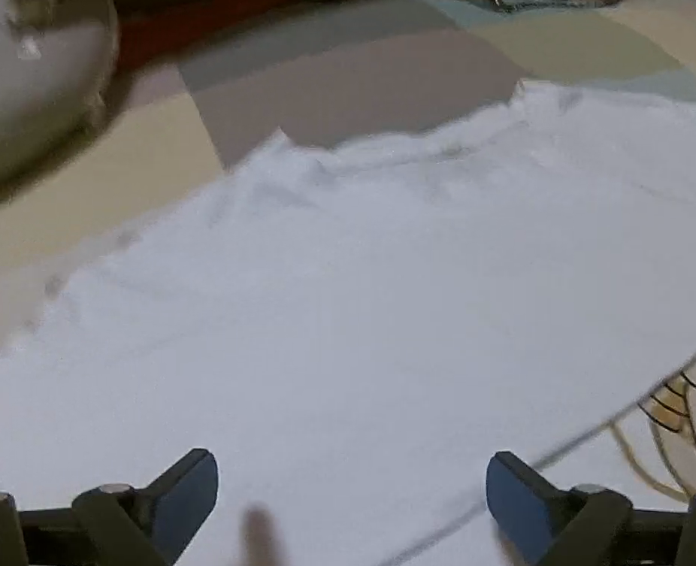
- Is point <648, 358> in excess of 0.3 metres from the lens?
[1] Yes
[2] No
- [2] No
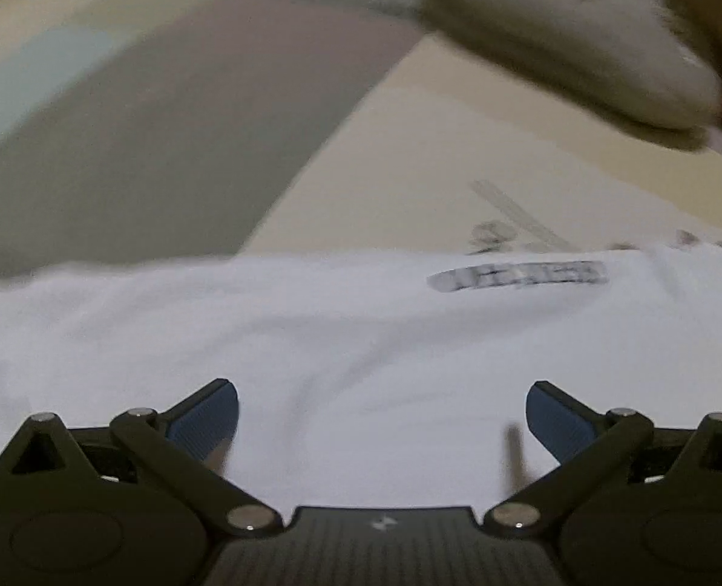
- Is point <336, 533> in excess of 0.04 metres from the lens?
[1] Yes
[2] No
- [1] Yes
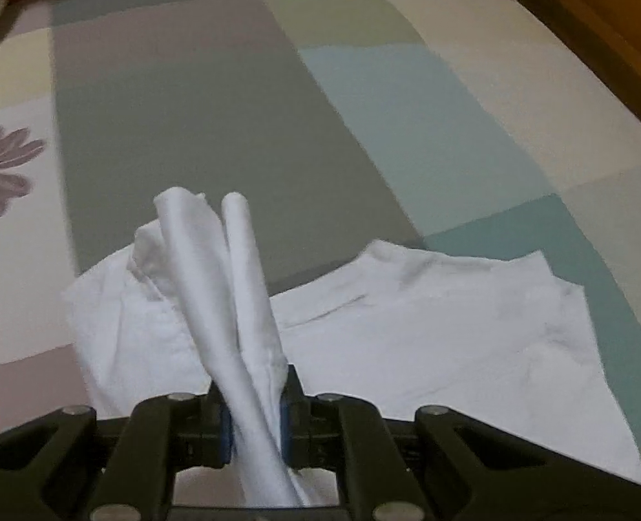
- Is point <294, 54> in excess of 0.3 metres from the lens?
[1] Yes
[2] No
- [1] Yes
